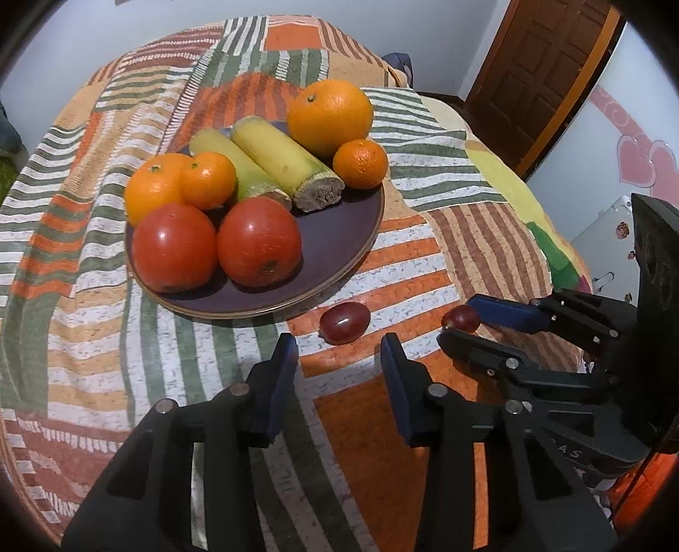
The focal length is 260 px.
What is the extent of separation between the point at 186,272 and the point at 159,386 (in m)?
0.067

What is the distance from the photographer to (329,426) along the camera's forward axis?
110mm

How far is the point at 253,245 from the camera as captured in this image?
0.113 meters

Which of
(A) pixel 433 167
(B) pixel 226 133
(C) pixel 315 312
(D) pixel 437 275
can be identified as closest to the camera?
(C) pixel 315 312

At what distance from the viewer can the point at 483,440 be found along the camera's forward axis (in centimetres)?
6.2

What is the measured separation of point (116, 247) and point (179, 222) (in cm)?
9.8

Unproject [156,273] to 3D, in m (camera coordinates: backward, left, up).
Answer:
(-0.102, 0.088, 0.000)

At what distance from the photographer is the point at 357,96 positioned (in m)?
0.158

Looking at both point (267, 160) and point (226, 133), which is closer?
point (267, 160)

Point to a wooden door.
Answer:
(539, 77)

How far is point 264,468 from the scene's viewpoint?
0.299 feet

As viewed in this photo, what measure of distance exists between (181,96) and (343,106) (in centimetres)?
24.1

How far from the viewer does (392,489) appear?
87mm

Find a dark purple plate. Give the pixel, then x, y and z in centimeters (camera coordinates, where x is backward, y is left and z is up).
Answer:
[340,238], at (-16.1, 0.0, 2.2)

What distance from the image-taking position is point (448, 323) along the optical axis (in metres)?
0.145

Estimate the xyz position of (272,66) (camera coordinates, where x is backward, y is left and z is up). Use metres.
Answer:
(-0.276, 0.097, 0.297)

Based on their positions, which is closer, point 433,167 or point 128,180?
point 128,180

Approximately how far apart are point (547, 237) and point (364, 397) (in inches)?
11.09

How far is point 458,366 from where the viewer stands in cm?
13.7
